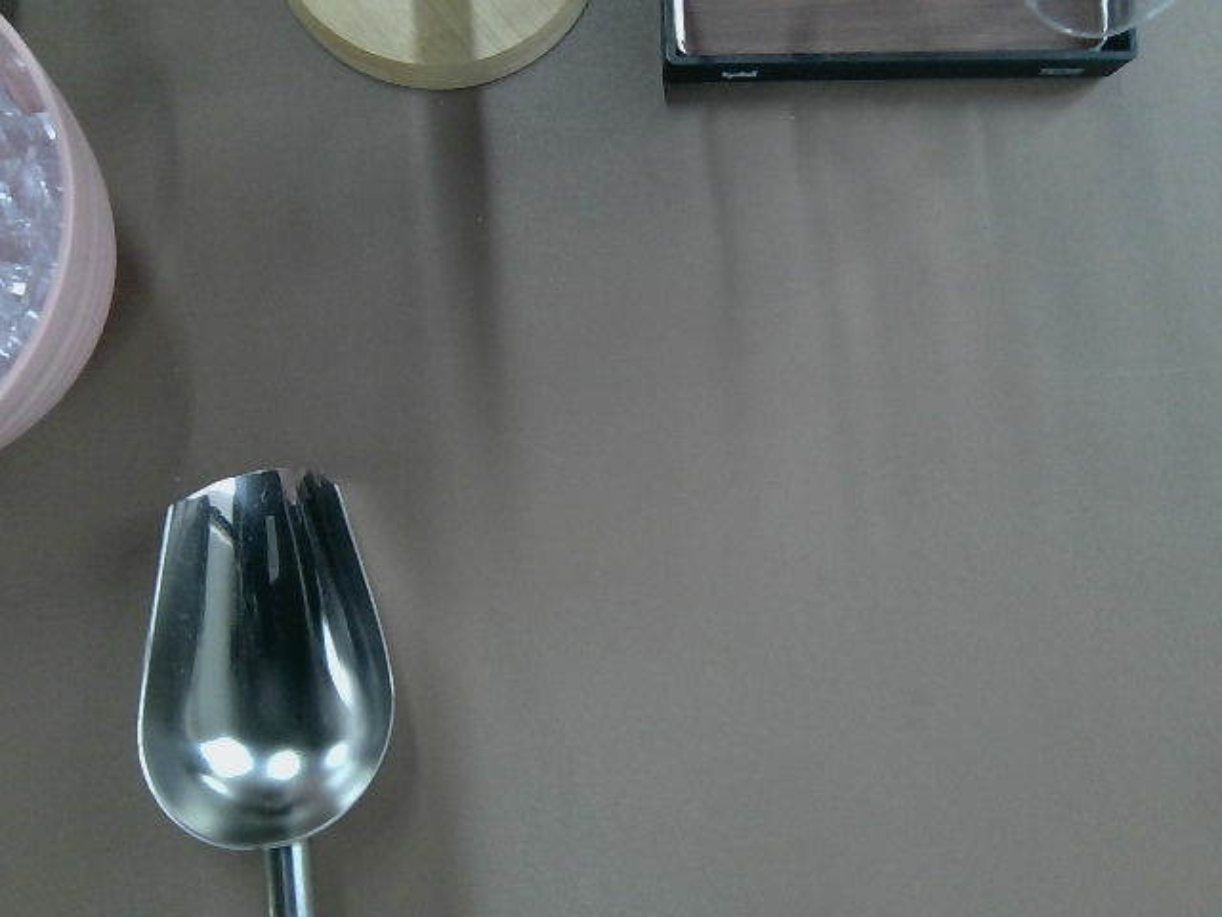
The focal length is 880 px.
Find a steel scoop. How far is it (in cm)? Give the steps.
Location: (270, 688)
Edges: (251, 846), (291, 472)
Apparent size = sqrt((291 - 251)^2 + (846 - 472)^2) = 376 px
Real size ≈ 14.5 cm
Distance = focal length * real size / apparent size = 880 * 14.5 / 376 = 33.9 cm
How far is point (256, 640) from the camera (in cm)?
34.9
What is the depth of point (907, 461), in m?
0.393
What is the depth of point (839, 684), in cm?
38.5
